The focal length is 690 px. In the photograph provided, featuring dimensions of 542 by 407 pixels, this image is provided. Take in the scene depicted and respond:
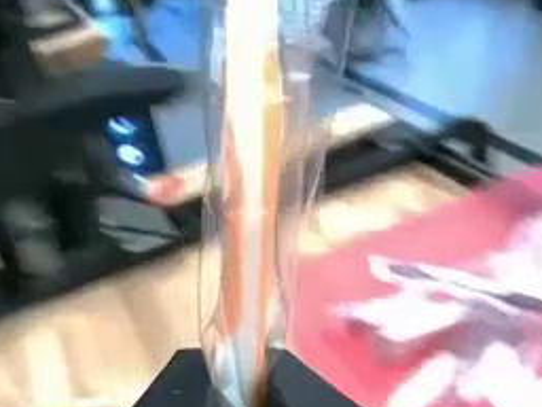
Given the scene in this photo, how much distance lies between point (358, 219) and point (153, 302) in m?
0.215

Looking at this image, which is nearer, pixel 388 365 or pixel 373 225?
pixel 388 365

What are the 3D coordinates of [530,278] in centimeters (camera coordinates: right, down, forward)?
(17.4, 5.2, 49.3)

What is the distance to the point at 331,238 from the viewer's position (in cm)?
67.1

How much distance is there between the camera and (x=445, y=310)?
0.505 m

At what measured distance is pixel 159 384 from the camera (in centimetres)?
8.9

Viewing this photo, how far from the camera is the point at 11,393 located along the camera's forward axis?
54.5cm

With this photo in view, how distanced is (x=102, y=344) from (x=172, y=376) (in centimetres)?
52.0

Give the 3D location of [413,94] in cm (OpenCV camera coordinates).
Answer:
(60.8, -46.7, 318.7)

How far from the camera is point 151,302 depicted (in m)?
0.629

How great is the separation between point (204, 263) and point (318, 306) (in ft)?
0.537

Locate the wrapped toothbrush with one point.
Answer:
(244, 350)

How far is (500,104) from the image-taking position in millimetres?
2954

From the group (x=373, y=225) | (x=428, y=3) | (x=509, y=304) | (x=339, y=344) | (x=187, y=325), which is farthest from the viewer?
(x=428, y=3)

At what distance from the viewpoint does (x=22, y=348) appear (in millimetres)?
597

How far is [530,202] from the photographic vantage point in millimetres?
572

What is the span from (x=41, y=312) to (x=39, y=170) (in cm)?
48.9

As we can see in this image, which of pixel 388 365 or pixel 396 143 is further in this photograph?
pixel 396 143
